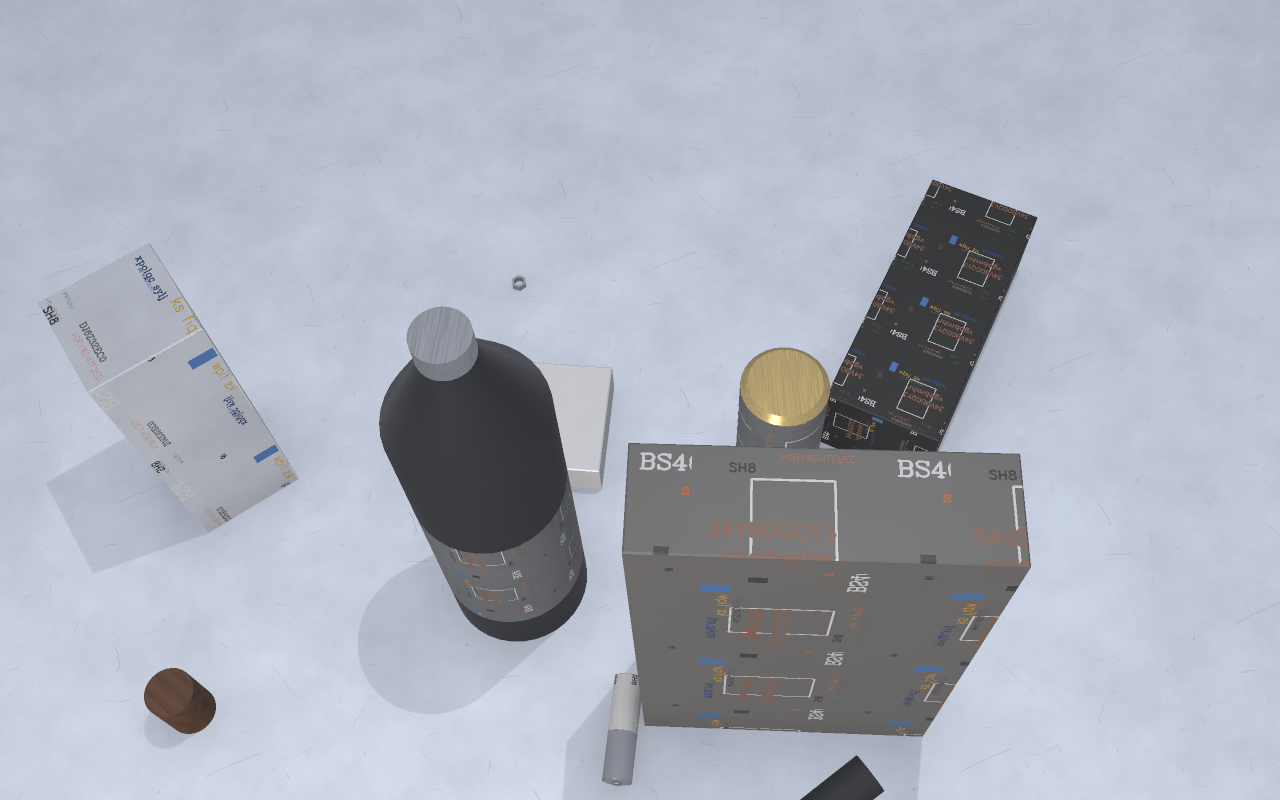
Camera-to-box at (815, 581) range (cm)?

~57.2 cm

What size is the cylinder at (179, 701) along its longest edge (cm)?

~4.7 cm

